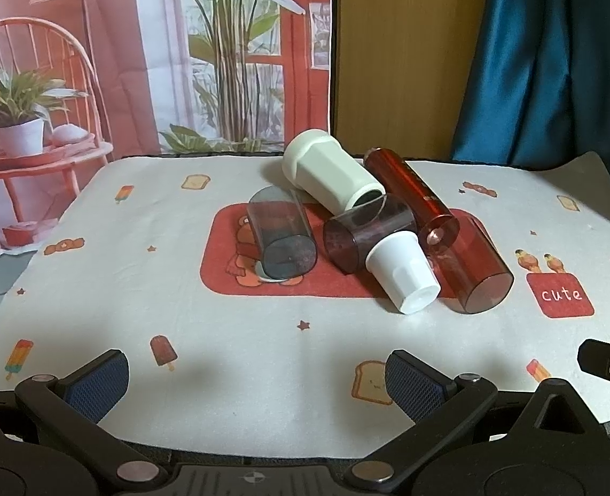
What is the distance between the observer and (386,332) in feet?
1.246

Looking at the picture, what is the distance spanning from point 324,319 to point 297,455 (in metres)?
0.143

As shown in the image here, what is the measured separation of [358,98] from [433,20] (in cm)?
24.0

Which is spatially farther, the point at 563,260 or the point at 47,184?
the point at 47,184

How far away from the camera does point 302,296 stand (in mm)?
412

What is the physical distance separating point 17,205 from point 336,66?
818 mm

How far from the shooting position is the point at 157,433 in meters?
0.285

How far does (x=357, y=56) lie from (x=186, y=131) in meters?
0.388

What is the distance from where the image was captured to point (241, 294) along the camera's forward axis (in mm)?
411

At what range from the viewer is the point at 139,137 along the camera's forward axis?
0.789 metres

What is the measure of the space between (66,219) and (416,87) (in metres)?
0.634

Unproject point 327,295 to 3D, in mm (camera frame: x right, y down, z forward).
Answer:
(24, 49, 416)

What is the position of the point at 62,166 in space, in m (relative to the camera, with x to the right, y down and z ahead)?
(-0.538, -0.189, 0.767)

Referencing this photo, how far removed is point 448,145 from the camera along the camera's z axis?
0.699 metres

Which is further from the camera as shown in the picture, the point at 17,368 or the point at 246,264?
the point at 246,264

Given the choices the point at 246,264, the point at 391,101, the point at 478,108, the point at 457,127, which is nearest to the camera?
the point at 246,264

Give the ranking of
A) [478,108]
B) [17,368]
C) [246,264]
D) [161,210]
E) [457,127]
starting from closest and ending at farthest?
1. [17,368]
2. [246,264]
3. [161,210]
4. [478,108]
5. [457,127]

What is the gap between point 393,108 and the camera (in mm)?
733

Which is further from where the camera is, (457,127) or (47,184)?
(47,184)

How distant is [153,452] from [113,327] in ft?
0.480

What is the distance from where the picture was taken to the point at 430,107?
2.235ft

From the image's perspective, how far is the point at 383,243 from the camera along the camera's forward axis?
397mm

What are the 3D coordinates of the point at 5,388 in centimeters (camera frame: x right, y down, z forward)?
(-28.7, 13.7, 28.9)
